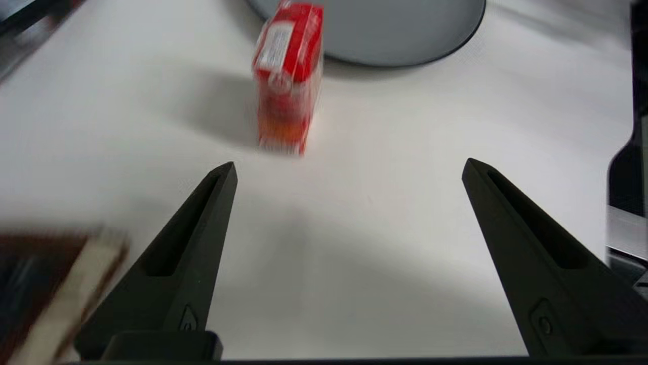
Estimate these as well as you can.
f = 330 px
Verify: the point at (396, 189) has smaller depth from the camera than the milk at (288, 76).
No.
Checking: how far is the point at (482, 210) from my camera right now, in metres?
Close to 0.111 metres.
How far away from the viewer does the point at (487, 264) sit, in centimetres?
The camera is 23.2 centimetres from the point at (487, 264).
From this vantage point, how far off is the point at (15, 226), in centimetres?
The camera is 20.6 centimetres from the point at (15, 226).
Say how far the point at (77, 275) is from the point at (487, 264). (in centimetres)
25.4 centimetres
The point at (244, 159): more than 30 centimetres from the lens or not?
No.
